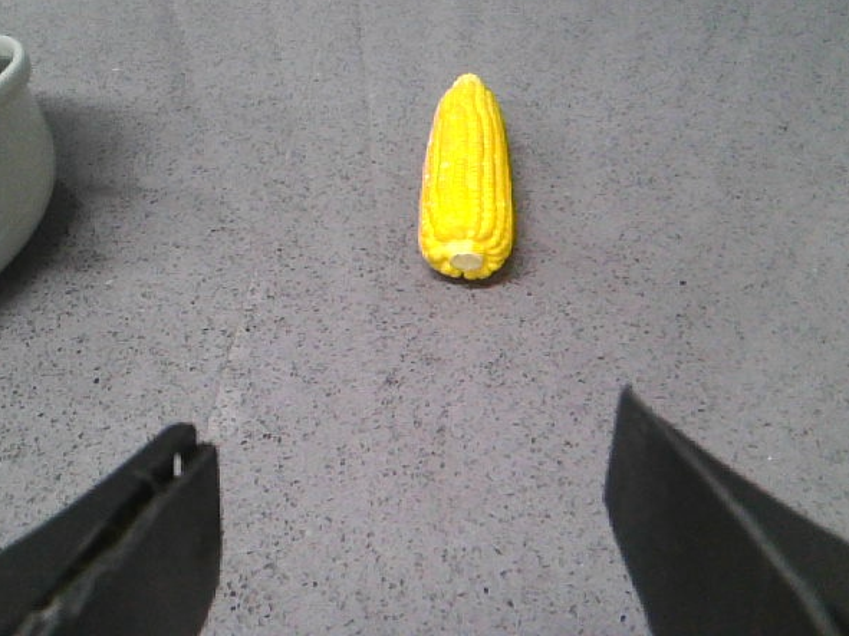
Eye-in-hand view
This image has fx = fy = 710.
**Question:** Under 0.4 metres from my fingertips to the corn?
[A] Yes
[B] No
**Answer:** [A]

